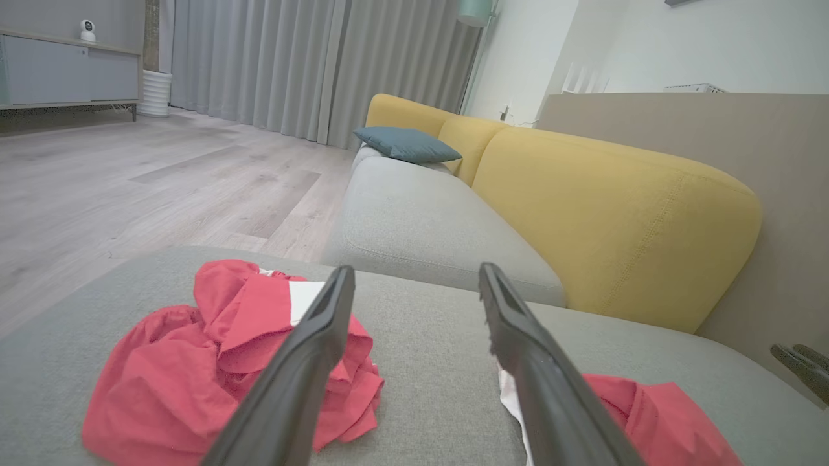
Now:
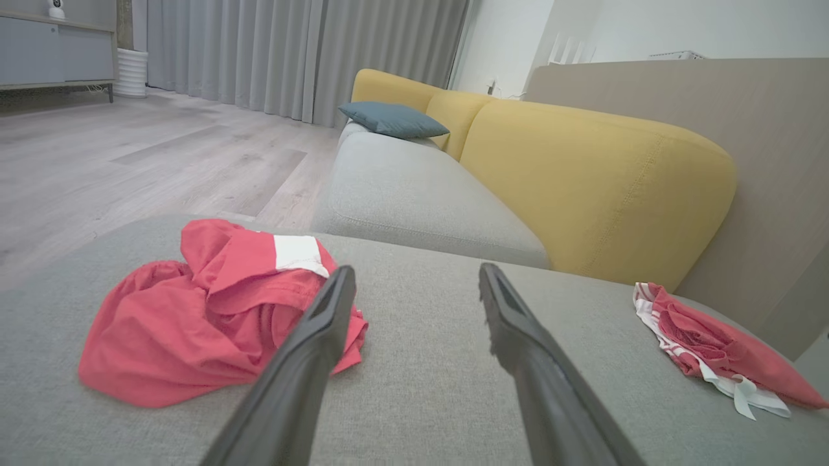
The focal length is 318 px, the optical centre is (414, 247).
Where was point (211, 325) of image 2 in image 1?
[221, 388]
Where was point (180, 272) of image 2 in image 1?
[191, 318]
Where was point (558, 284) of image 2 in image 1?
[579, 327]
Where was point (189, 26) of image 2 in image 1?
[213, 50]
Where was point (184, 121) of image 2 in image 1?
[203, 141]
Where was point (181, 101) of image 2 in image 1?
[201, 121]
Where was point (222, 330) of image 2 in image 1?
[232, 393]
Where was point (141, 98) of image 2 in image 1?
[163, 117]
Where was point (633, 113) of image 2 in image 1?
[650, 144]
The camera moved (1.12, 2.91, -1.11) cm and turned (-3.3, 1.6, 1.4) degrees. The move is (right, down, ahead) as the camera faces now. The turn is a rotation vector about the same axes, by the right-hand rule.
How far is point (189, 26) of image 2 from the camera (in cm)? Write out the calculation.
Match in image 1: (213, 50)
Lens distortion: too large to triangulate
Depth by eye ~ 291.5 cm
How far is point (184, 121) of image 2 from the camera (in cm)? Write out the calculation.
Match in image 1: (203, 141)
Lens distortion: small
With the camera's turn undone = (203, 141) rotated by (3.3, -1.6, -1.4) degrees = (182, 123)
Parallax in x = 182 - 184 = -2 px, too small to triangulate
Depth by eye ~ 224.0 cm
